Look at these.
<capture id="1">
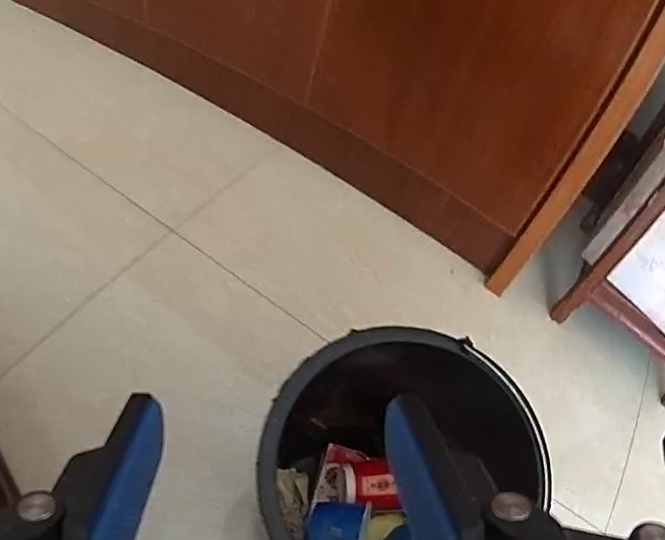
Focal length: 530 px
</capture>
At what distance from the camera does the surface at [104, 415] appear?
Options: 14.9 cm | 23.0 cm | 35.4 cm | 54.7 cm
54.7 cm
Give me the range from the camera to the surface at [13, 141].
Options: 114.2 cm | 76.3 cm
76.3 cm
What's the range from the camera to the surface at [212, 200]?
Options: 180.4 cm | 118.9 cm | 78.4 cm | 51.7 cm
78.4 cm
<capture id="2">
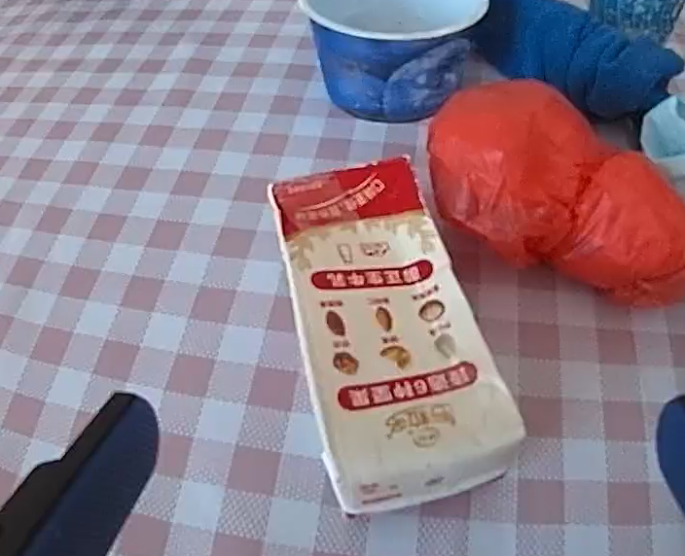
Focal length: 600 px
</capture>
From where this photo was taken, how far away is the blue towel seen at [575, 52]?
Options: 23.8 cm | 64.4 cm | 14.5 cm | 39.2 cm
23.8 cm
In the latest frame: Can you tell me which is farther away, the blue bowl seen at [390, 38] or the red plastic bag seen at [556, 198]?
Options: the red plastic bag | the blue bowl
the blue bowl
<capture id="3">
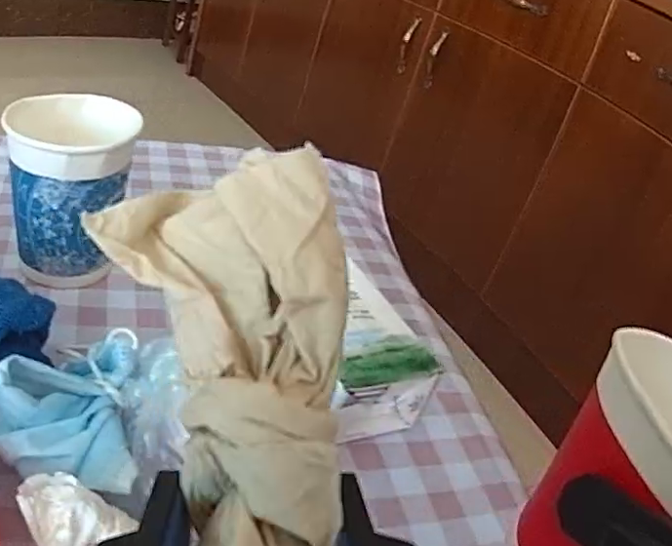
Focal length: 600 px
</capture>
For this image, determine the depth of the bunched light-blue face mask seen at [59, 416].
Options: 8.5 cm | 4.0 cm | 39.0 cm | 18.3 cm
18.3 cm
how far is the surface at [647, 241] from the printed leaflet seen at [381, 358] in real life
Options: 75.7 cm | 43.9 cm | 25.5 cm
75.7 cm
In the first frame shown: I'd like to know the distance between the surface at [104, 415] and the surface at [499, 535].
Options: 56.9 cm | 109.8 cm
56.9 cm
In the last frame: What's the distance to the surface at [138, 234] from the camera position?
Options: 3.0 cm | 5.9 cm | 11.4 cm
11.4 cm
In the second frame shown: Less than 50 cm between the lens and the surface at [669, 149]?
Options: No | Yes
Yes
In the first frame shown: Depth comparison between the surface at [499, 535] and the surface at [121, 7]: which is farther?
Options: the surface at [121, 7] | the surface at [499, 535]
the surface at [121, 7]
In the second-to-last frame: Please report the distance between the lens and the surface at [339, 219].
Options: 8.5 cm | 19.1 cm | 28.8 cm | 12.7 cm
19.1 cm
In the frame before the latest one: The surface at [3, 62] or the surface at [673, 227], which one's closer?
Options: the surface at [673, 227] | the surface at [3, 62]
the surface at [673, 227]
